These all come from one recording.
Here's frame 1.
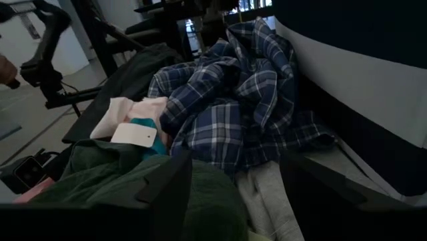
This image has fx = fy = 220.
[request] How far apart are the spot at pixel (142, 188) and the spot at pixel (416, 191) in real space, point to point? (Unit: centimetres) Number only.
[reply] 25.3
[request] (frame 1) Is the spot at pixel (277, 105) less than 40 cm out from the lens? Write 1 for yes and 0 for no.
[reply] 1
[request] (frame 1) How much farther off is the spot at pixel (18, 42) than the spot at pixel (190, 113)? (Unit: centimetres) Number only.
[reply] 317.2
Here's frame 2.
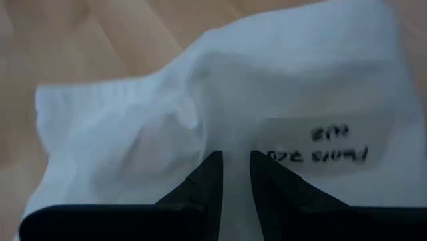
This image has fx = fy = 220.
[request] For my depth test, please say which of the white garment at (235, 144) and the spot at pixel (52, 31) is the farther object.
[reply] spot at pixel (52, 31)
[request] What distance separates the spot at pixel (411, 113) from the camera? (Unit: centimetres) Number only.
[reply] 9.6
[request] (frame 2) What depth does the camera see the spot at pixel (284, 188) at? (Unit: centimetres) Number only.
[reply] 6.6
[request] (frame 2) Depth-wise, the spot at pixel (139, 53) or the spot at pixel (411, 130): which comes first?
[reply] spot at pixel (411, 130)
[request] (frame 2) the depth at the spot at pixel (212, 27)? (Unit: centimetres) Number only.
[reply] 14.8
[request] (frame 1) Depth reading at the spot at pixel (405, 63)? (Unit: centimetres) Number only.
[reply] 15.2
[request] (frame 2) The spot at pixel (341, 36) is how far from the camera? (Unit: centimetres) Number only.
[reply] 10.6
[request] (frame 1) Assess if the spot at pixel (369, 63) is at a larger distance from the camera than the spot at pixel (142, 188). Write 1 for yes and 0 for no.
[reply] 1
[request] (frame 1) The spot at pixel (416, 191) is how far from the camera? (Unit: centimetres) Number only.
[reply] 20.0
